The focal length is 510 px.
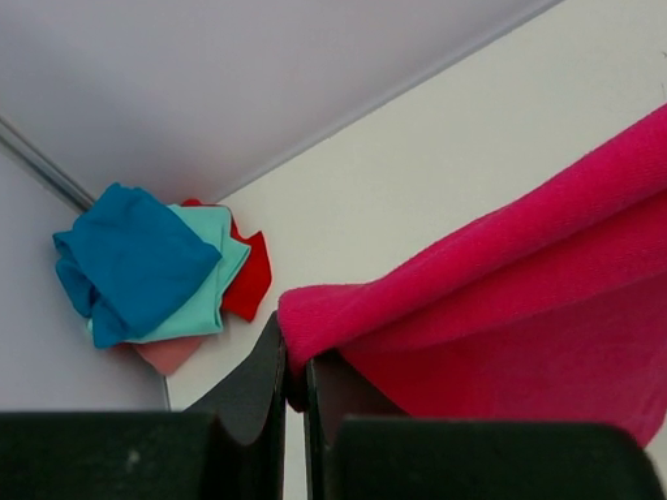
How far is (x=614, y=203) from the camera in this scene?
0.320 feet

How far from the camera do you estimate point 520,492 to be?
0.102ft

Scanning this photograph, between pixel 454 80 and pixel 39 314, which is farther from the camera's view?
pixel 454 80

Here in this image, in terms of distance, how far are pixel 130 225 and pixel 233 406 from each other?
2.145ft

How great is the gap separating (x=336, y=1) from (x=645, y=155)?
722 millimetres

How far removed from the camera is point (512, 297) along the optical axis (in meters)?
0.11

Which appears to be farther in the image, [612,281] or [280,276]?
[280,276]

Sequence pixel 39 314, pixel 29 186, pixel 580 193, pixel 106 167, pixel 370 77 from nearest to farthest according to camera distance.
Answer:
pixel 580 193 → pixel 39 314 → pixel 29 186 → pixel 106 167 → pixel 370 77

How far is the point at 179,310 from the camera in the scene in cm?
64.8

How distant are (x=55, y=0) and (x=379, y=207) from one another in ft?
1.60

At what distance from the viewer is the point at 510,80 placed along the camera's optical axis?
0.78 meters

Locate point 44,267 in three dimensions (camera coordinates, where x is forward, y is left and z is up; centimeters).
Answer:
(63.0, 36.8, -2.2)

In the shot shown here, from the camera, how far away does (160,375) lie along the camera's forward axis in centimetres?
71.0

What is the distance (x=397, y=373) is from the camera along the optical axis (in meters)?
0.14

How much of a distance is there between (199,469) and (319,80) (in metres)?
0.82

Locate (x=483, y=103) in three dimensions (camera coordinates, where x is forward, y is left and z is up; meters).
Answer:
(0.771, -0.222, 0.216)

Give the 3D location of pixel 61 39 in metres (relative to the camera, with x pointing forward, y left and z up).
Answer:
(0.631, 0.345, 0.268)

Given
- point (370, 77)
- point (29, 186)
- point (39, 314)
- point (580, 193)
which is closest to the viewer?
point (580, 193)

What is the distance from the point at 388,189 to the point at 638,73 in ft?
1.18

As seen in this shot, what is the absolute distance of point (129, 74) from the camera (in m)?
0.69

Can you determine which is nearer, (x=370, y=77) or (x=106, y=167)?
(x=106, y=167)

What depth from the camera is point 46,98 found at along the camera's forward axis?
0.67 meters

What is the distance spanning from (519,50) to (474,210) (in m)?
0.31
